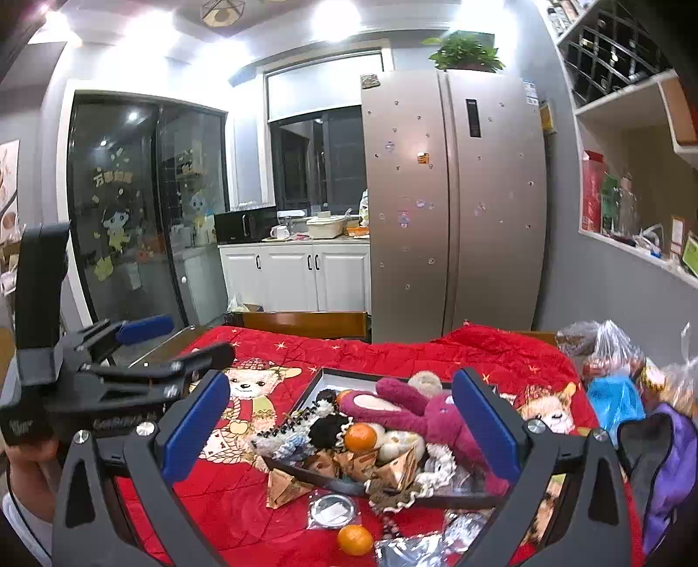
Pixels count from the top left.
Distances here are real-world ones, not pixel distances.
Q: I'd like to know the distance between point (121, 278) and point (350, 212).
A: 1.772 m
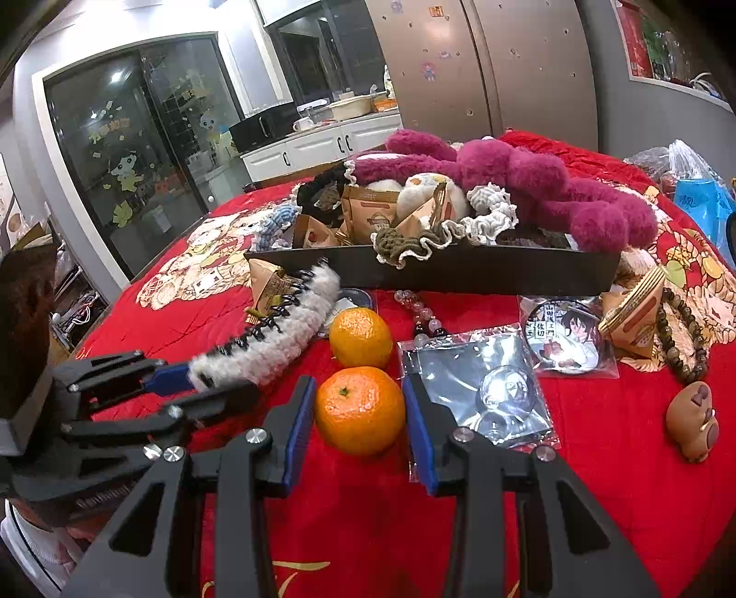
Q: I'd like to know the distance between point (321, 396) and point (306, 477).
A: 0.055 m
